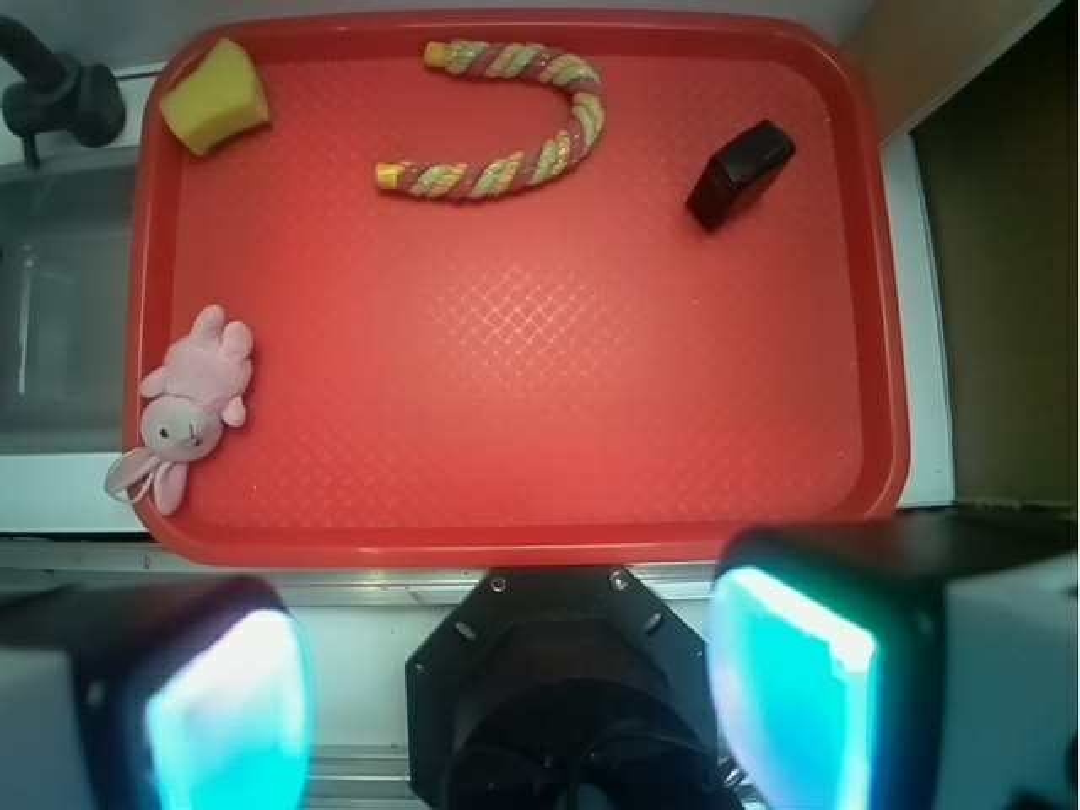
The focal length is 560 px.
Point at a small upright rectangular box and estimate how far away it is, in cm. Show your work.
Location: (741, 174)
Edge pixels: (695, 216), (781, 131)
Size in pixels = sqrt((781 - 695)^2 + (216 - 131)^2) = 121 px
Real size: about 5.8 cm
Distance = focal length * real size / size in pixels = 560 * 5.8 / 121 = 26.8 cm
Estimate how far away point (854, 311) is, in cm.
30.6
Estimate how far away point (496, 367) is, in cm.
30.0
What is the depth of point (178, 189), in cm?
30.6
